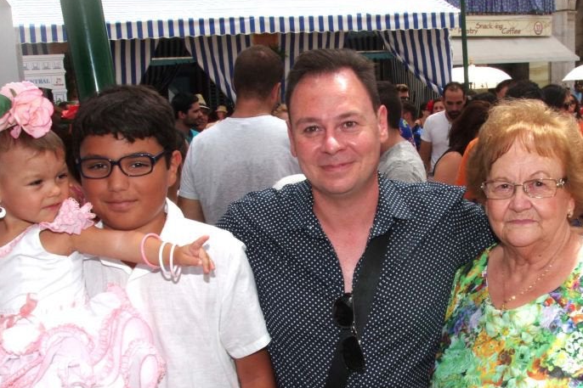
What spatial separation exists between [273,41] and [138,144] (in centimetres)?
1982

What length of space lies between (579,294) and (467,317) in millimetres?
309

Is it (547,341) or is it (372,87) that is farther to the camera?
(372,87)

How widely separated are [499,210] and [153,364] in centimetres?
97

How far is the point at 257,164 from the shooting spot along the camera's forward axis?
4788 mm

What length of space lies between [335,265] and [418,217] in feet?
0.95

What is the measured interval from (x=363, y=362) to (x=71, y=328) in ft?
2.45

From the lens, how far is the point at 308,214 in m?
2.34

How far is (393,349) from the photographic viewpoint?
2.18 metres

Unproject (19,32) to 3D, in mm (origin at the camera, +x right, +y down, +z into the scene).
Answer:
(-3501, -2065, 11168)

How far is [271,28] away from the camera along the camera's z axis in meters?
12.3

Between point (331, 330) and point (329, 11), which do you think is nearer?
point (331, 330)

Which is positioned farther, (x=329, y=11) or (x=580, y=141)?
(x=329, y=11)

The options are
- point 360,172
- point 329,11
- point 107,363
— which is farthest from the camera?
point 329,11

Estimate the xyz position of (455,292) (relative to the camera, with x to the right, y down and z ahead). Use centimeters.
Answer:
(47, 28, 228)

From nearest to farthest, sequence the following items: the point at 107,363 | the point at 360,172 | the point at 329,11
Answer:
the point at 107,363 → the point at 360,172 → the point at 329,11

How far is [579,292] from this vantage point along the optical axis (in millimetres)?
1999

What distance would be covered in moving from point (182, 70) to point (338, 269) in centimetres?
2009

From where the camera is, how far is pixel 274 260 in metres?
2.29

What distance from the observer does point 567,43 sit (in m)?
29.9

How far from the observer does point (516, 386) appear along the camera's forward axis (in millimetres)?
1937

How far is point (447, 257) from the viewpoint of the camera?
232 cm

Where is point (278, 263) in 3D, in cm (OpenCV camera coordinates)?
(-4, 20, 228)
